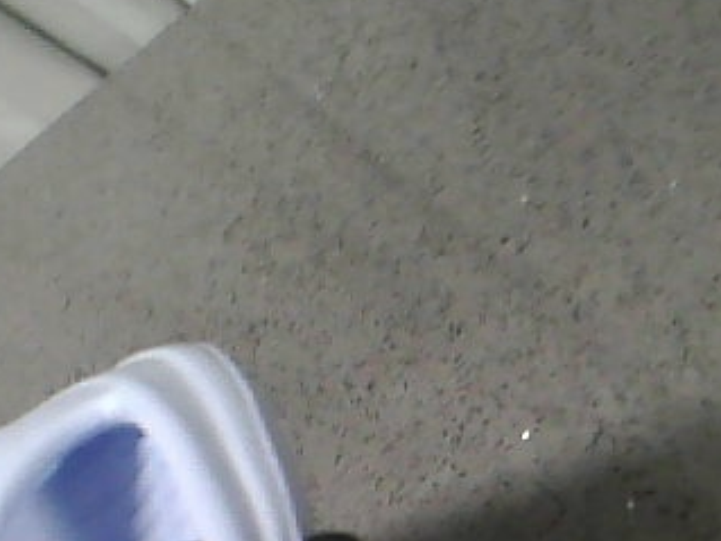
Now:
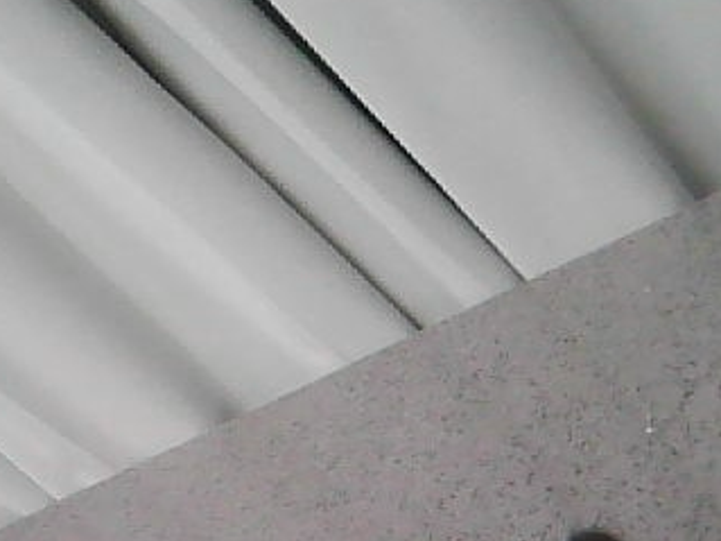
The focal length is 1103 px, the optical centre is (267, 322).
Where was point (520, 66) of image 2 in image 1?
out of view
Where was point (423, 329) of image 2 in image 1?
[110, 73]
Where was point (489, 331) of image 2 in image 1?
[169, 58]
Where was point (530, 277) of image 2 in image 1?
[193, 0]
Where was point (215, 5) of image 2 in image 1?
out of view
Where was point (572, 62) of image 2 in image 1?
out of view
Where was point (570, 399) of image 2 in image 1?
[250, 94]
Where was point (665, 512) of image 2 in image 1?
[341, 159]
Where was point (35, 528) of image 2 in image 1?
out of view
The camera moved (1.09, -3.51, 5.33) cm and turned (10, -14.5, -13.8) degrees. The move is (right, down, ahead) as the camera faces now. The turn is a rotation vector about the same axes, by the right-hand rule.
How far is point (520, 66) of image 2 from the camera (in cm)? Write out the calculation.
Same point in image 1: out of view, so can't triangulate
Depth by eye ≈ 52.1 cm
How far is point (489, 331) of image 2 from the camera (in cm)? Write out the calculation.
Same point in image 1: (169, 58)
Lens distortion: small
With the camera's turn undone = (169, 58) rotated by (-10, 14.5, 13.8) degrees = (489, 270)
Parallax in y = 270 - 331 = -61 px
Pixels from centre = 270 - 322 = -52 px
Depth = (focal length × move down - pixels from centre × move ahead) / parallax = (1103 × (-3.51) - (-52) × 5.33) / (-61) = (-3871.53 - (-277.16)) / (-61) = -3594.37 / (-61) = 58.9 cm
